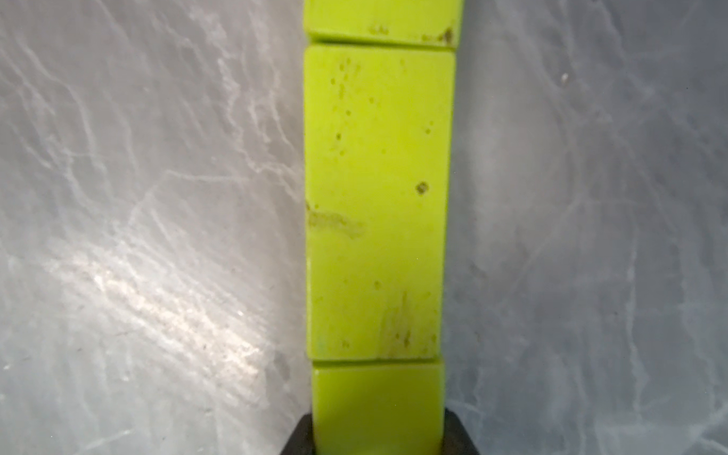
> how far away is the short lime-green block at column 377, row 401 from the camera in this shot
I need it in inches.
3 inches
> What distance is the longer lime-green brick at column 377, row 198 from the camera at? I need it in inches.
3 inches
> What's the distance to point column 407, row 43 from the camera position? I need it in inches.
3 inches
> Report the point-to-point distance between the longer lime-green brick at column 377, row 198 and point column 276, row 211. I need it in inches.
1 inch
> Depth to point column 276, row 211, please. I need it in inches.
3 inches
